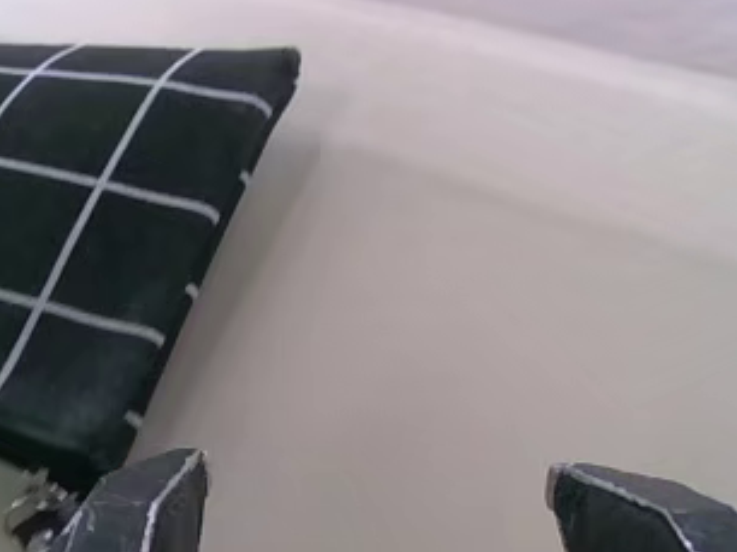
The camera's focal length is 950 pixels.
[INFO] measured depth of point 494,254 (centimetres): 22.2
[INFO] closest to lens, point 608,85 or point 275,379: point 275,379
[INFO] point 545,150 range from camera (centimetres): 24.1
[INFO] camera distance difference point 133,316 vs point 702,514 (centimetres): 13.5
